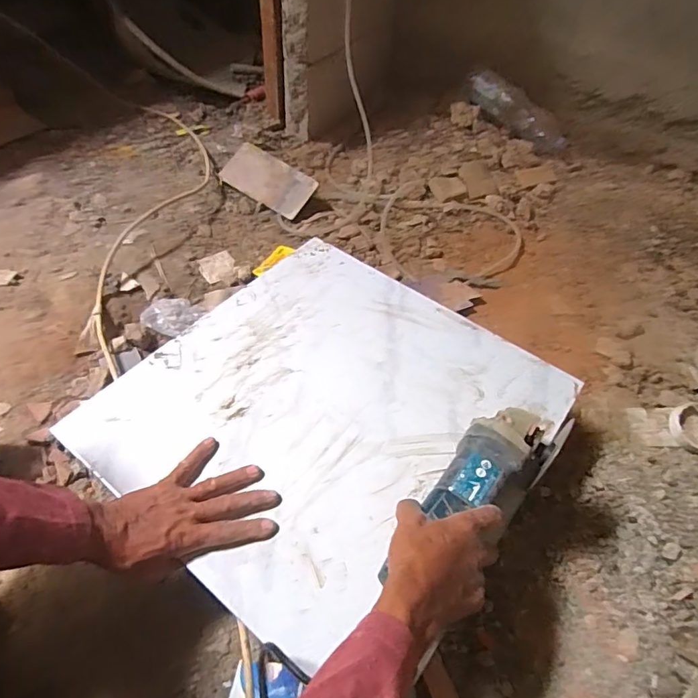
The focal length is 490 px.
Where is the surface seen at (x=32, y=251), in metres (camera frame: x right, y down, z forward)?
(-0.616, -0.190, 0.966)

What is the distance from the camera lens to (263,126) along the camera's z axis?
135.8 centimetres

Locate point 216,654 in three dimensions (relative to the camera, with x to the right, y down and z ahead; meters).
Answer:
(-0.147, 0.339, 0.552)

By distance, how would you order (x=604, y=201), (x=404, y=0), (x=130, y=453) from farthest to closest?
1. (x=404, y=0)
2. (x=604, y=201)
3. (x=130, y=453)

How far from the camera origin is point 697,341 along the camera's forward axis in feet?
3.15

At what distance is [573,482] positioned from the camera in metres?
0.71

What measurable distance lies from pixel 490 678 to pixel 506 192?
1000 mm

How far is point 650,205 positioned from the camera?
120.8 cm

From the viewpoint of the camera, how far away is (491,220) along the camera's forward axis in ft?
3.69

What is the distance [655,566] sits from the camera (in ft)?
2.16

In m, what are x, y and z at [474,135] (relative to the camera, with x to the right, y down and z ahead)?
(0.335, -0.570, 1.314)

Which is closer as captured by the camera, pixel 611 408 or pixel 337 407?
pixel 337 407

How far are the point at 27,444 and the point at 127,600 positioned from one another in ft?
0.99

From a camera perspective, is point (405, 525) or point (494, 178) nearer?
point (405, 525)

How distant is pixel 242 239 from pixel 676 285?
3.119 ft

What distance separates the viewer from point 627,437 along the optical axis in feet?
2.55

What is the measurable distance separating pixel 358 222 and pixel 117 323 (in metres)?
0.55

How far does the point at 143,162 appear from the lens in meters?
1.22

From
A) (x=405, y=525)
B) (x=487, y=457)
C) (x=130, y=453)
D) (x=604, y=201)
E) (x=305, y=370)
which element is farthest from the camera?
(x=604, y=201)

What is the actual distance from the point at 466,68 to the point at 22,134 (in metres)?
1.27

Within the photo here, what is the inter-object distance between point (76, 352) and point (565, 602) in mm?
817

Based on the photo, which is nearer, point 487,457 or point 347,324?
point 487,457

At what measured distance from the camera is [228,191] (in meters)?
1.15
